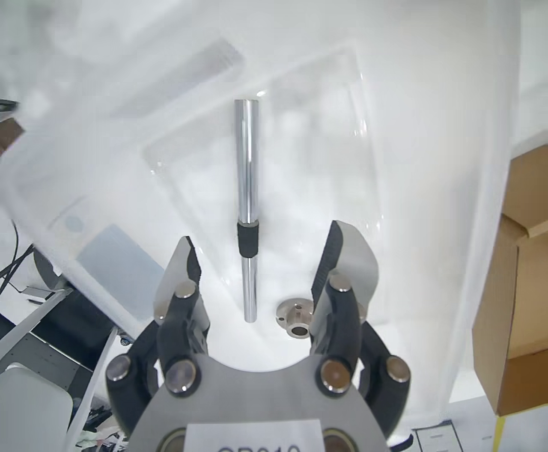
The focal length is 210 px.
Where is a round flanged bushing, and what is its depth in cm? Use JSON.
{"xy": [295, 321], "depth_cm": 24.0}
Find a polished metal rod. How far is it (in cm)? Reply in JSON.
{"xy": [248, 171], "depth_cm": 17.2}
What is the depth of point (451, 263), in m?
0.19
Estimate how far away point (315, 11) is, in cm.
11.3
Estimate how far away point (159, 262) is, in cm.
24.4
